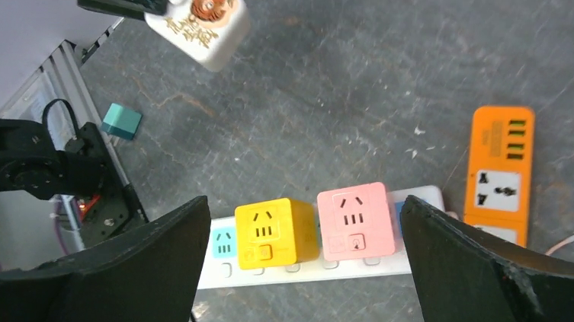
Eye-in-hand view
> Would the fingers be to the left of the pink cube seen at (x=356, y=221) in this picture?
yes
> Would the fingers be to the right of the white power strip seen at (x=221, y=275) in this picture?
yes
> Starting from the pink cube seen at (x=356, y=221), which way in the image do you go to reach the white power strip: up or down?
down
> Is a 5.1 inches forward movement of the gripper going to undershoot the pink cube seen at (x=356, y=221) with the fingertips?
no
